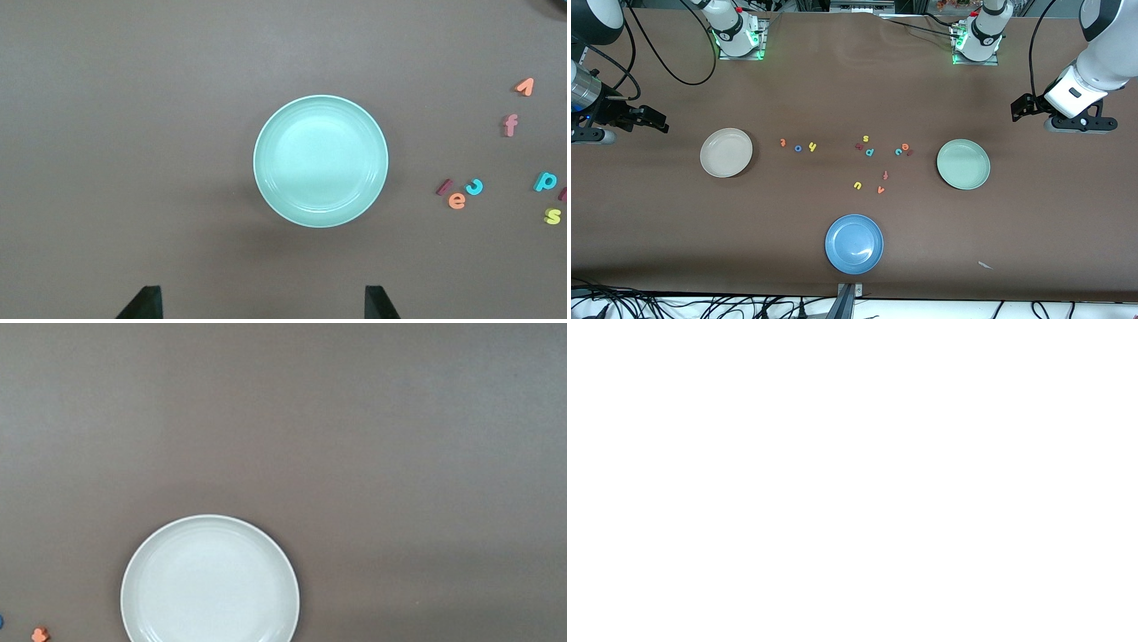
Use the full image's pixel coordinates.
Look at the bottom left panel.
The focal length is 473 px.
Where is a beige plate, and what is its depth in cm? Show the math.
Location: (211, 602)
Endpoints: (120, 600), (299, 600)
Size in pixels = 299 - 120 = 179 px
Physical size ≈ 19.9 cm
Distance = focal length × physical size / size in pixels = 473 × 19.9 / 179 = 52.6 cm
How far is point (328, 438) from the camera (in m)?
0.51
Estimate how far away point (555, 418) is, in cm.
49.7
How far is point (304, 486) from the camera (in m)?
0.52
